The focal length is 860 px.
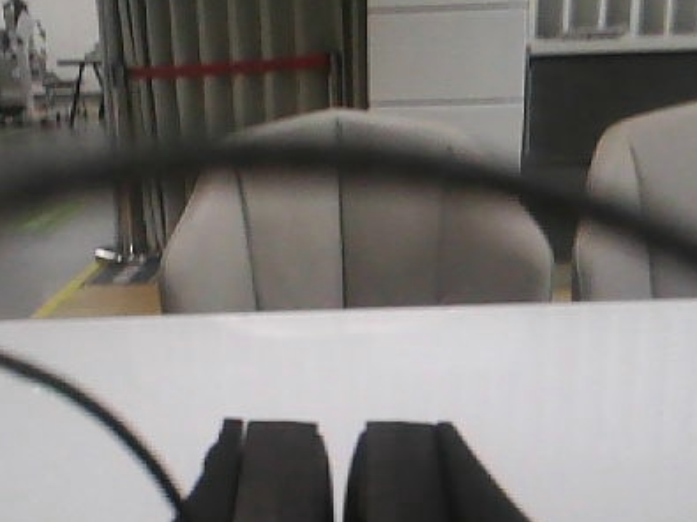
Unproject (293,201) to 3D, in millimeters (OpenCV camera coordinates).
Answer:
(-73, -78, 1148)

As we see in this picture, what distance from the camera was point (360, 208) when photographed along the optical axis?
3.835ft

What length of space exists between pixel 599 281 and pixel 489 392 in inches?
18.21

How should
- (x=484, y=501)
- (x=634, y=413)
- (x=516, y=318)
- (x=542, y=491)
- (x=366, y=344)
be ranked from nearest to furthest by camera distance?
(x=484, y=501) → (x=542, y=491) → (x=634, y=413) → (x=366, y=344) → (x=516, y=318)

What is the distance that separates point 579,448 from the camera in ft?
1.929

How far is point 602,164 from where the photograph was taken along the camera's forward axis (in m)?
1.167

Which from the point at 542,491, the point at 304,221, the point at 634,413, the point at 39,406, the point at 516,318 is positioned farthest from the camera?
the point at 304,221

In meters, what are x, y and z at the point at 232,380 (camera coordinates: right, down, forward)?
(-0.098, 0.100, 0.725)

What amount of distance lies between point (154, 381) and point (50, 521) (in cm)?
21.7

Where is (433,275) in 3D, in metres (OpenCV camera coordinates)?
(0.112, 0.020, 1.142)

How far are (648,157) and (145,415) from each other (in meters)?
0.795

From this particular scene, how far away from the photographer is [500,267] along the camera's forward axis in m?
1.089

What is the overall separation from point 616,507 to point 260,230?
693 mm

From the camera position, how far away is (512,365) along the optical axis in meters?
0.740

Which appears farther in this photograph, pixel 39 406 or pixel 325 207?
pixel 325 207

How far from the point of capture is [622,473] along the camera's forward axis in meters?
0.555

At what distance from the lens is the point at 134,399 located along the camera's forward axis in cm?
69.4

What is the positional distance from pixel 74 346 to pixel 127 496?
30.2 centimetres

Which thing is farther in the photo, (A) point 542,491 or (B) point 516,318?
(B) point 516,318

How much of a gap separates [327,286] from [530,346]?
16.99 inches

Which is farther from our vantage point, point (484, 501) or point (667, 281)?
point (667, 281)

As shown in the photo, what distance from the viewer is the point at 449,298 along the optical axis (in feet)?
3.712

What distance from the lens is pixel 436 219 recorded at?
113.7 centimetres
